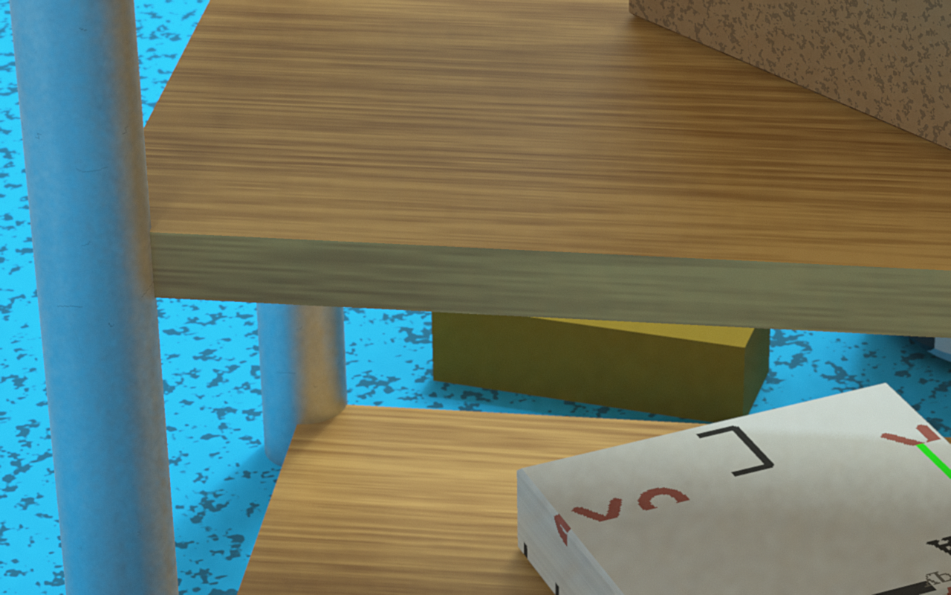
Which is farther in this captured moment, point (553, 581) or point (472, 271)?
point (553, 581)

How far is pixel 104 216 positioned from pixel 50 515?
0.692ft

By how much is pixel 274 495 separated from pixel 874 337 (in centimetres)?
16.6

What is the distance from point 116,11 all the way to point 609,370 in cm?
26.7

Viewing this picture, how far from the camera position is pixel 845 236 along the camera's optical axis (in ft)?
1.672

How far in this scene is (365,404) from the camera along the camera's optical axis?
0.744 metres

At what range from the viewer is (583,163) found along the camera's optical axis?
534 mm

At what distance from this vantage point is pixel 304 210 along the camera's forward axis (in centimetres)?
52.1

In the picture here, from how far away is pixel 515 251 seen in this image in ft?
1.665

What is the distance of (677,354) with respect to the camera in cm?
72.8

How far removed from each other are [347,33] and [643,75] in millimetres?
58

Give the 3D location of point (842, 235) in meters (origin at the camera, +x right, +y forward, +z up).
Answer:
(0.060, 0.510, 0.010)

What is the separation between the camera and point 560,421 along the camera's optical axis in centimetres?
71.2

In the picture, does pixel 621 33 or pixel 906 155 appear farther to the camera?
pixel 621 33

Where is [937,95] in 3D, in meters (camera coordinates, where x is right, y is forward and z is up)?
(0.078, 0.533, 0.034)

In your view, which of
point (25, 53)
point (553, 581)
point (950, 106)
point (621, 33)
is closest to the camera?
point (25, 53)

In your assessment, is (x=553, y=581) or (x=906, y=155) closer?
(x=906, y=155)

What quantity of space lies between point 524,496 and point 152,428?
0.471 ft

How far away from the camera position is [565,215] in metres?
0.518

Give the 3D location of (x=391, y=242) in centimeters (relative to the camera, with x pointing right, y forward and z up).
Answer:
(-1.4, 51.1, 0.9)

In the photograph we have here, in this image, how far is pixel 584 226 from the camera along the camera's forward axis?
1.687 feet

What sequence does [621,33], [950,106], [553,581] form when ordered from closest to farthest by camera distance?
[950,106], [621,33], [553,581]

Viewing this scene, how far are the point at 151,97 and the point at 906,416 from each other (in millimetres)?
301
